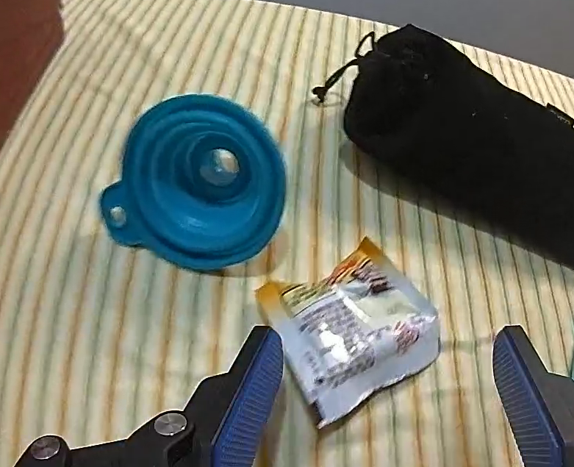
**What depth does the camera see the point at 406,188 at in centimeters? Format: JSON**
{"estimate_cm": 20.1}

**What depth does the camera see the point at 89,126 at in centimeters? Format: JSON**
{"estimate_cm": 19.8}

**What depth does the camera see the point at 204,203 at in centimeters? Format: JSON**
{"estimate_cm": 17.7}

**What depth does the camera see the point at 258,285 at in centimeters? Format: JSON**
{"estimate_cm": 16.9}

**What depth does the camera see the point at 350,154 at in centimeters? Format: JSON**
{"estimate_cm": 20.7}

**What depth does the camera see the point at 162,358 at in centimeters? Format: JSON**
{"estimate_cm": 15.0}

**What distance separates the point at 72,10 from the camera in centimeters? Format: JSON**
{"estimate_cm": 24.3}

